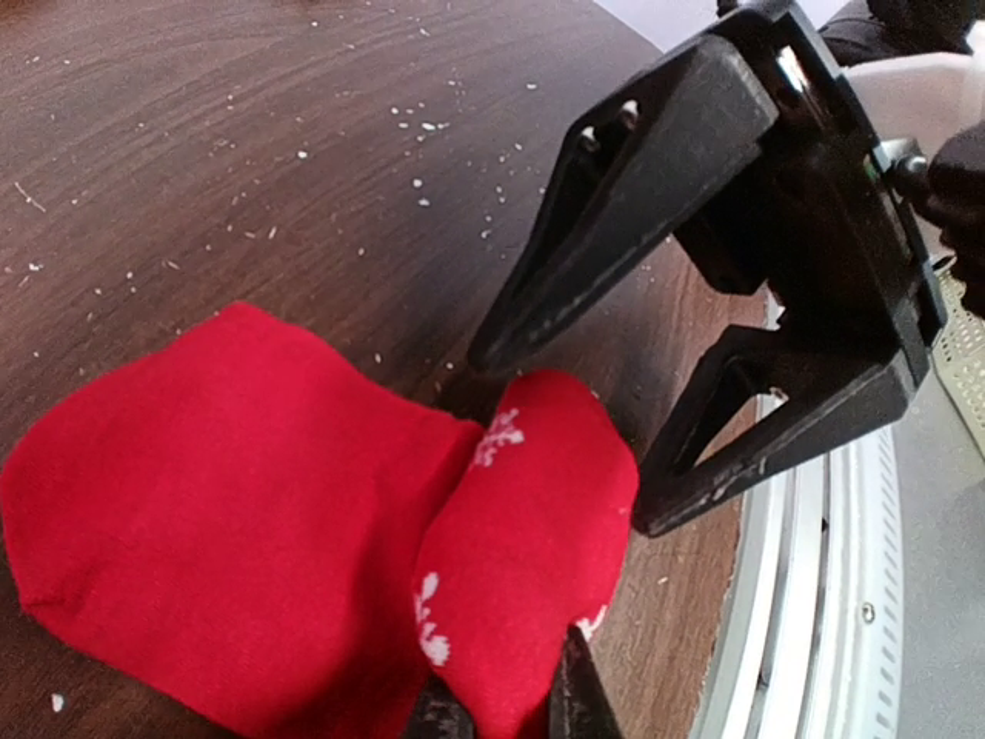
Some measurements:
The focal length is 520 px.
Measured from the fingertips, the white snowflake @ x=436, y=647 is 0.029 m away.
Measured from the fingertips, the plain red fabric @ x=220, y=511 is 0.061 m away.
